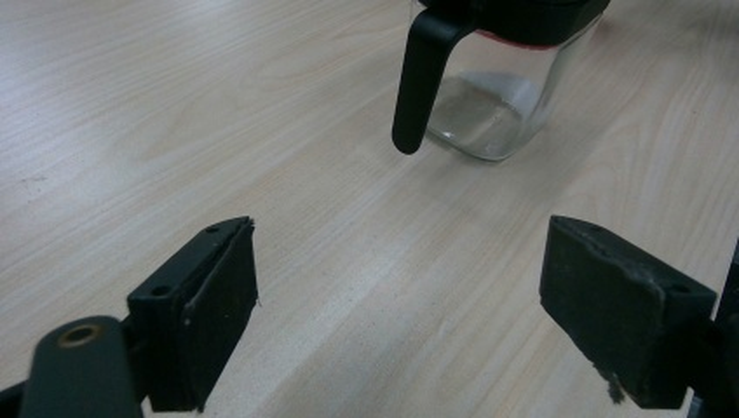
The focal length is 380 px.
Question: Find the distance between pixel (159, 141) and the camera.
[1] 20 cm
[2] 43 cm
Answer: [1]

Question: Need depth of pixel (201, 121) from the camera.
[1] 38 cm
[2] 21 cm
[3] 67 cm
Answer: [2]

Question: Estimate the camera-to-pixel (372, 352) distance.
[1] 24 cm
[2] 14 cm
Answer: [2]

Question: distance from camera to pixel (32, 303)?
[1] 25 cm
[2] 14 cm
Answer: [2]

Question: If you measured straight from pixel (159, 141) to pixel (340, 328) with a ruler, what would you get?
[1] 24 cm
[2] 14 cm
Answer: [2]

